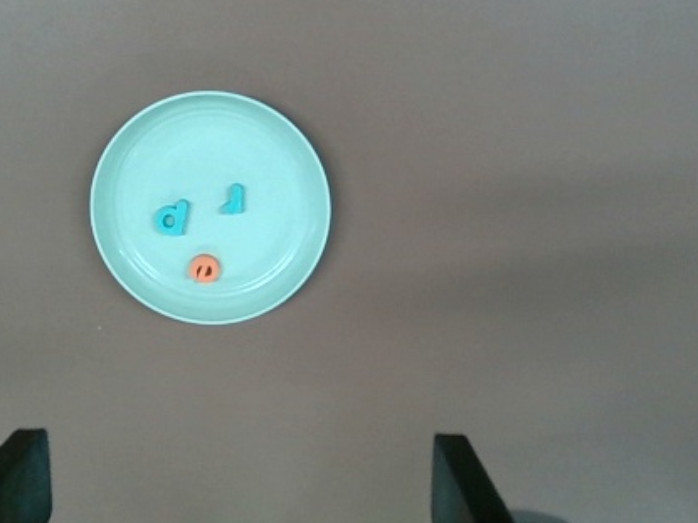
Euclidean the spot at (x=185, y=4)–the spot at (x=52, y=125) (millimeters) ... 151
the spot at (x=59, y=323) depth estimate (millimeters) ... 572
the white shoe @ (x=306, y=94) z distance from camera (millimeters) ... not visible
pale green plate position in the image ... (x=253, y=142)
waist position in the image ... can't see any waist
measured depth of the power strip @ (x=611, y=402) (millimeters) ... not found
